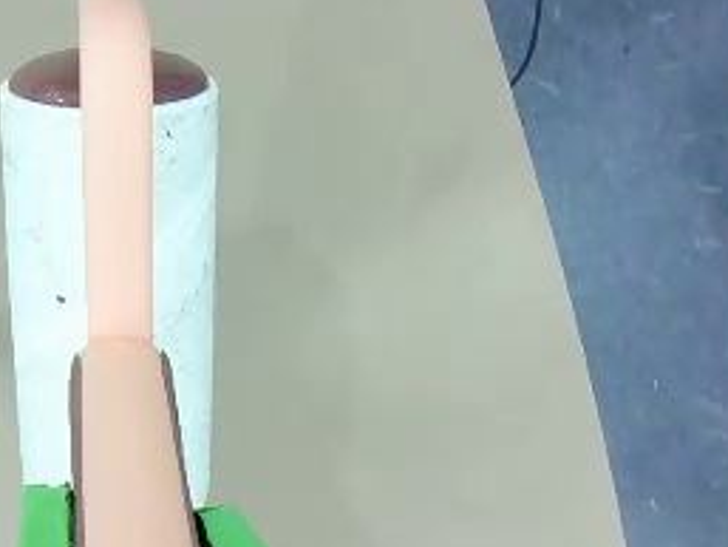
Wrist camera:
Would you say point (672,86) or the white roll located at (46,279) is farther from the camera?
The farther one is point (672,86).
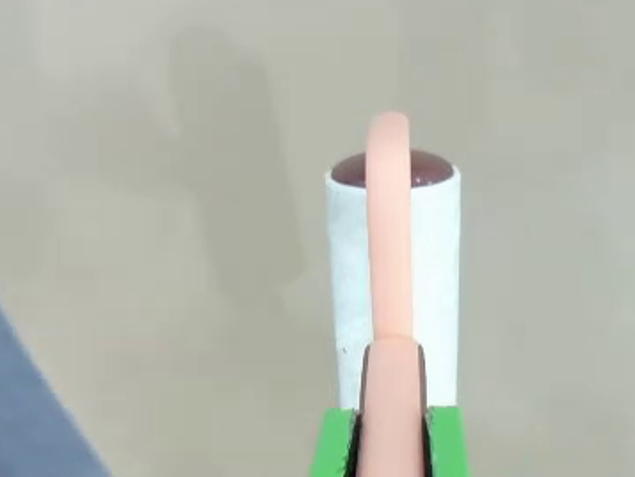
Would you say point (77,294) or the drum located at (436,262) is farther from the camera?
The farther one is point (77,294).
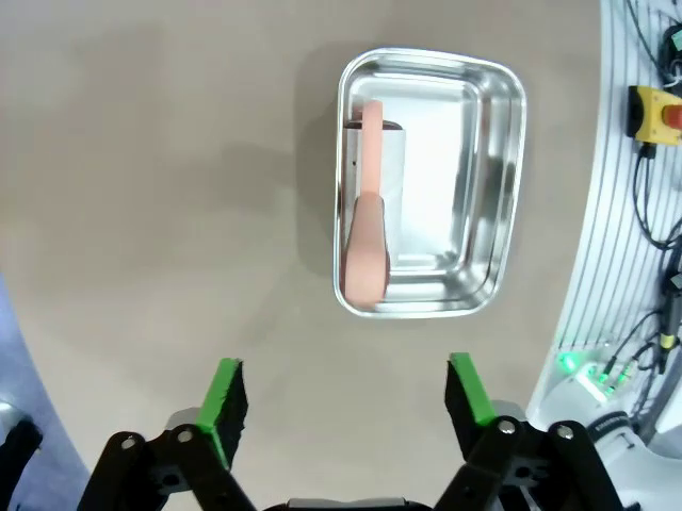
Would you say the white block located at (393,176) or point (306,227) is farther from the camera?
The farther one is point (306,227).
